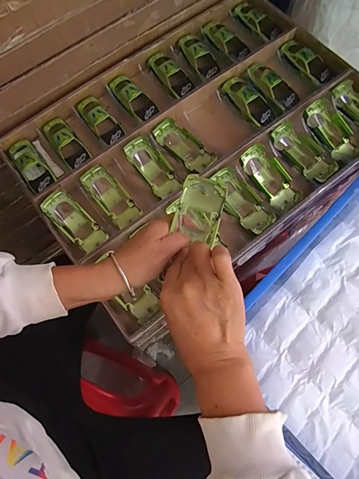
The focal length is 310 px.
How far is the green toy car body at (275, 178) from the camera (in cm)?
56.5
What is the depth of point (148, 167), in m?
0.56
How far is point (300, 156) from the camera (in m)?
0.57
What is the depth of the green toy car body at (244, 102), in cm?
61.0
